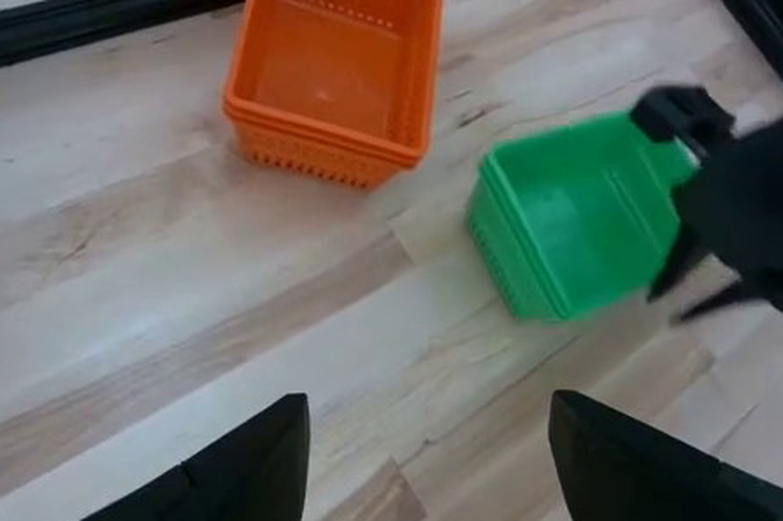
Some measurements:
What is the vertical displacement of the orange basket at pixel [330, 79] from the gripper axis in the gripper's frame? Up 7.8 centimetres.
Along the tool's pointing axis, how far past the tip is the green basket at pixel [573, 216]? 32.9 centimetres.
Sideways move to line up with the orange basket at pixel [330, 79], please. Left 4.3 centimetres.
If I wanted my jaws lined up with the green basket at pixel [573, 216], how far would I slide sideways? Right 13.5 centimetres.
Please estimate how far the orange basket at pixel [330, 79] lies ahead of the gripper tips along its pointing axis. 32.4 centimetres.
